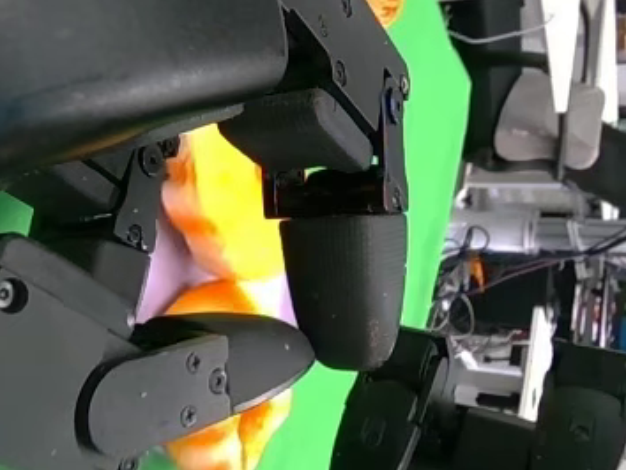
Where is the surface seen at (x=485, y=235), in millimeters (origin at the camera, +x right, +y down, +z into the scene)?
(720, 6, 2918)

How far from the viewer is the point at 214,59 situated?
8.8 centimetres

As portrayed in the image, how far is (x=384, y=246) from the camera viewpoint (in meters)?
0.145

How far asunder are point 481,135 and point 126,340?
77.65 inches

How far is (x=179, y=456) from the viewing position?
1.130 feet

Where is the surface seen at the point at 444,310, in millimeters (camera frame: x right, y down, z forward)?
(586, 337, 3091)

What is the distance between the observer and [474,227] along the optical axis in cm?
292.9

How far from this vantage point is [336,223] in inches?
5.49

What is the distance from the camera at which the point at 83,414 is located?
0.317 feet

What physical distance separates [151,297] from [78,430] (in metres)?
0.278

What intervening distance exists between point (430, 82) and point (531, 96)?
4.101 feet

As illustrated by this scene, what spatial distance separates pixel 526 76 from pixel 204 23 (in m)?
1.951

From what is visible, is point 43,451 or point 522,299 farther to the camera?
point 522,299

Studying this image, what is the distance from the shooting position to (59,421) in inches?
3.70

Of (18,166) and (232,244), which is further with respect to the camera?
(232,244)

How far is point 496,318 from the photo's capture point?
328.3 centimetres

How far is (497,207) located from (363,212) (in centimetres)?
299.9

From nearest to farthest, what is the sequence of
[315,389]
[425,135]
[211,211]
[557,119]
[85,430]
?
[85,430], [211,211], [315,389], [425,135], [557,119]

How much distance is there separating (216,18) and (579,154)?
199.9 centimetres

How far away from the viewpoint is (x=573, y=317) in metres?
3.516

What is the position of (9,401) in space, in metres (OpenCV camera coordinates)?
(-0.039, 0.022, 0.088)

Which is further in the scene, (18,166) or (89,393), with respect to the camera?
(89,393)

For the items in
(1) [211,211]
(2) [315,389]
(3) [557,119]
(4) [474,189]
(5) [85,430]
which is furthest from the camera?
(4) [474,189]
